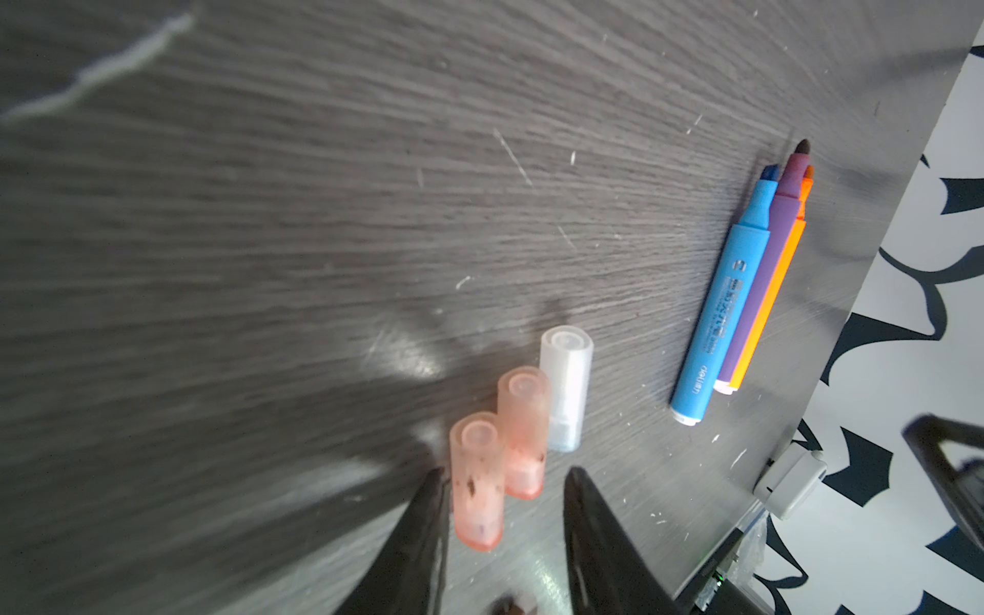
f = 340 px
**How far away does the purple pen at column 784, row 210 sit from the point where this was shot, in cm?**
about 16.6cm

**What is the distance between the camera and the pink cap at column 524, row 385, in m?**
about 0.098m

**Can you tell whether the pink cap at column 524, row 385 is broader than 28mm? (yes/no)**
no

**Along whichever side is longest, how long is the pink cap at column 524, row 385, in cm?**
about 3.8cm

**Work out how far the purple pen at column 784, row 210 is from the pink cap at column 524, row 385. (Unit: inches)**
about 6.3in

